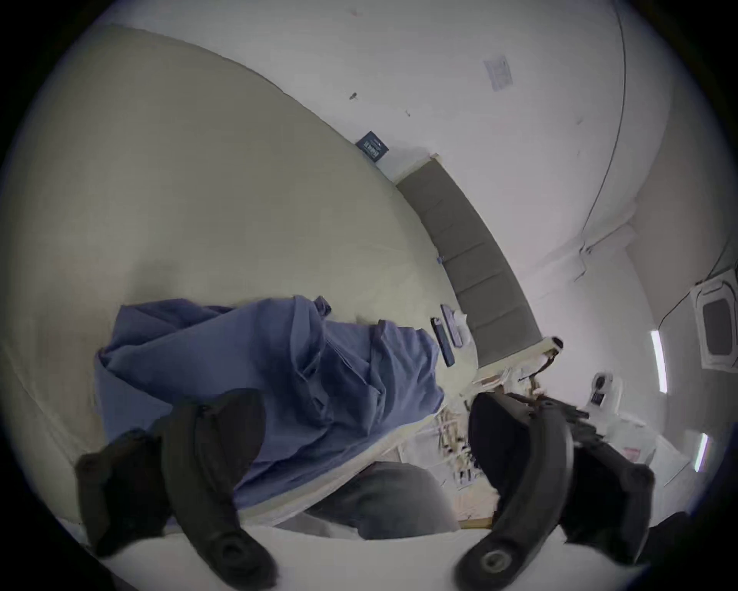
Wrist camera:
Estimate how far from the lens the point at (x=219, y=207) is.
A: 119mm
B: 196mm
B
Tell me how far into the scene the point at (x=445, y=133) sits, measured from the camera.
A: 190mm
B: 582mm
C: 1017mm
D: 333mm
C
Let me know the depth of the point at (x=379, y=189).
A: 810mm
B: 410mm
A
Say how far the point at (x=464, y=180) is from the point at (x=219, y=207).
A: 1671mm
B: 739mm
C: 1111mm
D: 491mm
A
the depth at the point at (x=434, y=388)?
A: 661mm
B: 329mm
B
is the point at (x=464, y=180) closer than 600mm to the camera
A: No
B: Yes
A
Measure how far the point at (x=491, y=153) and the point at (x=445, y=133) are from each other.
A: 291mm
B: 448mm
B
